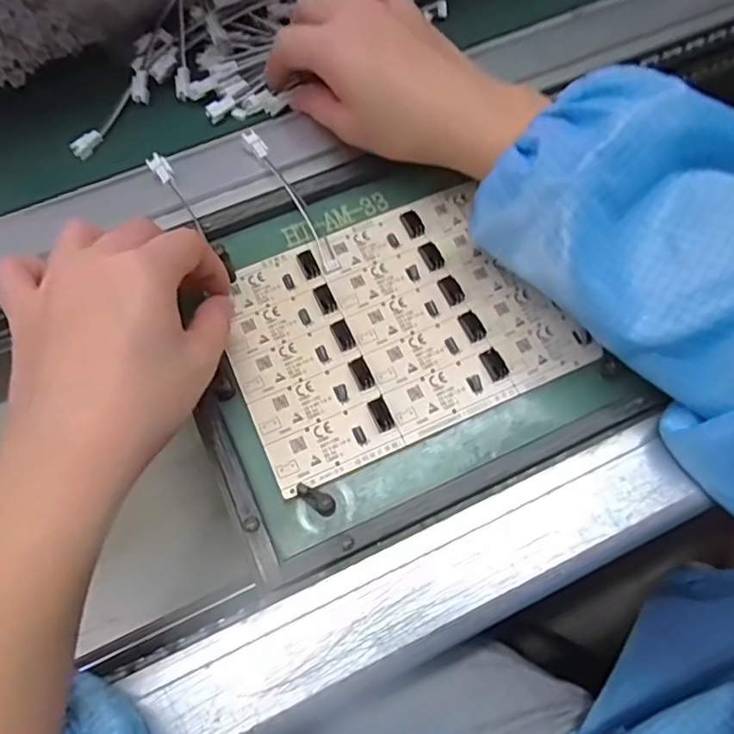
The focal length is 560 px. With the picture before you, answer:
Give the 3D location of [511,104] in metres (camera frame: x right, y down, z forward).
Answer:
(0.069, -0.125, 0.267)

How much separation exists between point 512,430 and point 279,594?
0.137 meters

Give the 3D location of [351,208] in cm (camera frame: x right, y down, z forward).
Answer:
(-0.9, -9.4, 33.3)

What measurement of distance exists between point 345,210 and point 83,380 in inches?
7.22

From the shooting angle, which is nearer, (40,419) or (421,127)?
(40,419)

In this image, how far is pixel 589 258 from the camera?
241 millimetres

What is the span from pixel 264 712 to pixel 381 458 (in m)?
0.119

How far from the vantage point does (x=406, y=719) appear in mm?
416

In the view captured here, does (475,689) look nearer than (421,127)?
No

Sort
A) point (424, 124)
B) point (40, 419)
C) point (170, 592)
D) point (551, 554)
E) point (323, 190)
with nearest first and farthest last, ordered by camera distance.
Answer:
1. point (40, 419)
2. point (551, 554)
3. point (424, 124)
4. point (323, 190)
5. point (170, 592)

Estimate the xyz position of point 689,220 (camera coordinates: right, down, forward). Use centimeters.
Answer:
(13.9, -6.3, 24.1)

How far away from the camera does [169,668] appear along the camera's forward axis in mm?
240

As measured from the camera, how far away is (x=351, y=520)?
0.269 meters

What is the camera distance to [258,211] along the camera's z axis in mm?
319

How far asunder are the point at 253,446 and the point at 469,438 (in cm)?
10.9

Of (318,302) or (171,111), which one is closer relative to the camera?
(318,302)

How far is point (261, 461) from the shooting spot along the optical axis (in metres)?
0.278

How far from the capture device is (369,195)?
336mm

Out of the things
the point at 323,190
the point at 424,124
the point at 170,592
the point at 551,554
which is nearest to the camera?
the point at 551,554

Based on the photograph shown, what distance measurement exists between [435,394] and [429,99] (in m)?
0.146

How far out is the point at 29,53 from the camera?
1.144 feet

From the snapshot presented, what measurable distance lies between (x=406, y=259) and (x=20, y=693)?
255 mm

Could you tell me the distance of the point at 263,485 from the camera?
27.3 cm
